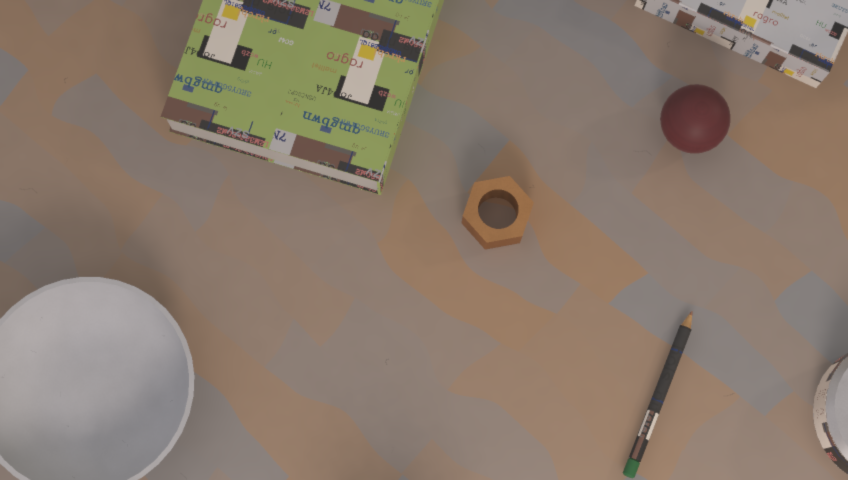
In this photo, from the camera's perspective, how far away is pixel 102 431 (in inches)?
32.89

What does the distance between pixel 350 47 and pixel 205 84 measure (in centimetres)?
9.2

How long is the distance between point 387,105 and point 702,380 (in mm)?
255

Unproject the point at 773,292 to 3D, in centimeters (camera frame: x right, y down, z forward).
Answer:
(21.6, 3.2, 86.2)

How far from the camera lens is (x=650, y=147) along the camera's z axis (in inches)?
34.72

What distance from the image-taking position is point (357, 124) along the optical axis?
2.791 ft

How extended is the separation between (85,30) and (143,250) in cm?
15.1

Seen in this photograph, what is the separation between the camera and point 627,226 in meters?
0.870

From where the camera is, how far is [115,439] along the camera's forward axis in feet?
2.738

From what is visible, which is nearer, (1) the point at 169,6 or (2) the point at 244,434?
(2) the point at 244,434

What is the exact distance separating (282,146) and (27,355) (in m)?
0.198

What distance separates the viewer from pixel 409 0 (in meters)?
0.869

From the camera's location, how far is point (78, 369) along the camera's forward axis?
0.844 metres

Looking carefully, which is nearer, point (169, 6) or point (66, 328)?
point (66, 328)

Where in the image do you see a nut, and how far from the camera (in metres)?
[506,193], 0.858 metres

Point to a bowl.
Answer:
(91,382)

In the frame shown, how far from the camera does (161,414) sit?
0.833 meters

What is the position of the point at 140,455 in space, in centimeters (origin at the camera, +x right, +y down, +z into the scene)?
(-16.7, 12.7, 82.3)
